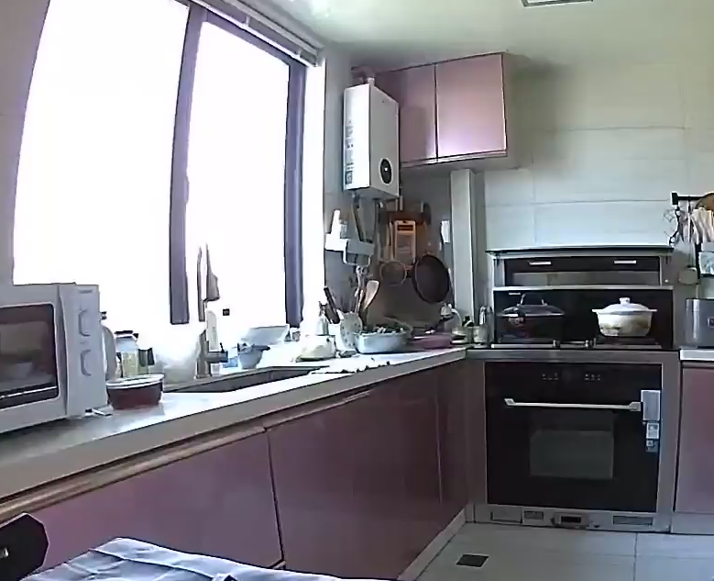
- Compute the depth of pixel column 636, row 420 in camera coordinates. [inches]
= 79.2
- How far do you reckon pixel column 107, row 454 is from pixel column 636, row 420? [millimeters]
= 1963
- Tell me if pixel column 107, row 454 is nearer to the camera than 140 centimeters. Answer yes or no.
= Yes
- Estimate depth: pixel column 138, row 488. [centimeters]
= 82.9
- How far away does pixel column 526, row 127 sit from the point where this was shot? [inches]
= 111.8
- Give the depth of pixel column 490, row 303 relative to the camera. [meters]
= 2.823
